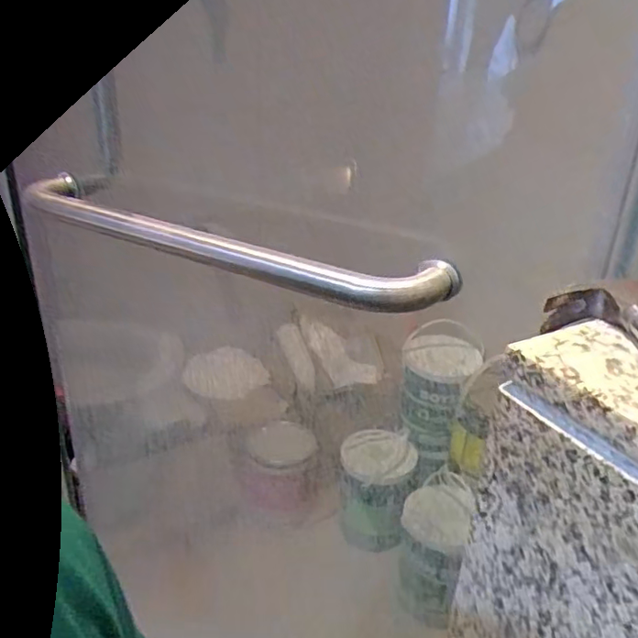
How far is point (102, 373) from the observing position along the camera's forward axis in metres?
1.395

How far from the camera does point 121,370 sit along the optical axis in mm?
1400

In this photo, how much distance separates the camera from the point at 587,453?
277 millimetres

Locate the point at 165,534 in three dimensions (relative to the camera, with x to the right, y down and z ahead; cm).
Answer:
(-35.2, 49.5, 133.5)

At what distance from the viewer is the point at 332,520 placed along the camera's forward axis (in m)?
1.307

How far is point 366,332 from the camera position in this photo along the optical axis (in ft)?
5.487

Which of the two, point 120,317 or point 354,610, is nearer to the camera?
point 354,610

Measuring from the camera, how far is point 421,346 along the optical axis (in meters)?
1.368

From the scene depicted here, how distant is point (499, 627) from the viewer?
36.6 centimetres

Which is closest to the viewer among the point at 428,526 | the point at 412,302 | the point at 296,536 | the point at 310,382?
the point at 412,302

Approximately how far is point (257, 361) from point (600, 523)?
1.386 m

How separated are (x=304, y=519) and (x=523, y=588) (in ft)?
3.423

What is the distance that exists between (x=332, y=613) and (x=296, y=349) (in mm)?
638

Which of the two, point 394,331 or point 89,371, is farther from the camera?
point 394,331

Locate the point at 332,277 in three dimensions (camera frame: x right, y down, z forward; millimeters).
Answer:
(9, -29, 404)

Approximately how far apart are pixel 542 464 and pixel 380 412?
3.830 ft

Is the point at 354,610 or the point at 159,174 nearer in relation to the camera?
the point at 159,174

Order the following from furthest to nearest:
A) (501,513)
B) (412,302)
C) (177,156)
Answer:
(177,156), (412,302), (501,513)

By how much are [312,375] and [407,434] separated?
311mm

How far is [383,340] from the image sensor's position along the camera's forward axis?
1.667 meters

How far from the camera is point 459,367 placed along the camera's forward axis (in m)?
1.378

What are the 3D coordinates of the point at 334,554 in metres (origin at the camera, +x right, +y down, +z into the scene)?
(0.033, 0.518, 1.281)

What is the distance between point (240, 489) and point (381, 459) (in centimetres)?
33.6
